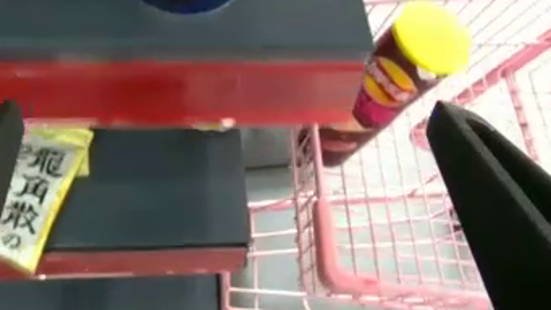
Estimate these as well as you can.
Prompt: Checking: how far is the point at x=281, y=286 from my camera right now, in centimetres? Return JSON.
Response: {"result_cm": 116.4}

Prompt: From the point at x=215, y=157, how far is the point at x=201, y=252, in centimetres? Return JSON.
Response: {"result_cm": 13.0}

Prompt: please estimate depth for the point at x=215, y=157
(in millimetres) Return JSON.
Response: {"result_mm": 710}

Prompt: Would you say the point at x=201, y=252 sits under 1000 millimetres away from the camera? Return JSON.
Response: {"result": true}

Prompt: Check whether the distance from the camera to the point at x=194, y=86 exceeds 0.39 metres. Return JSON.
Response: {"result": false}

